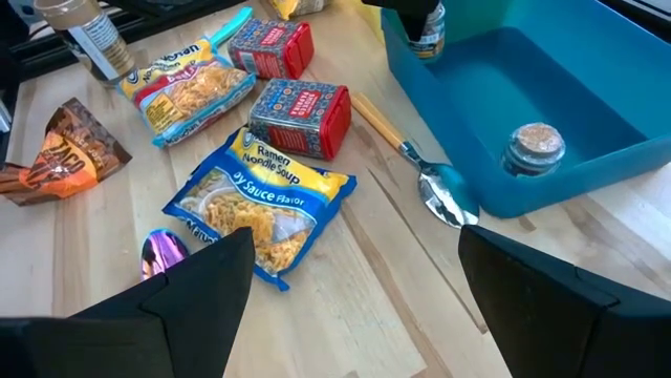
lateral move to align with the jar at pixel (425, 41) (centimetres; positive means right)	+8.4
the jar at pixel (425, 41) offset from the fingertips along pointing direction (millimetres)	294
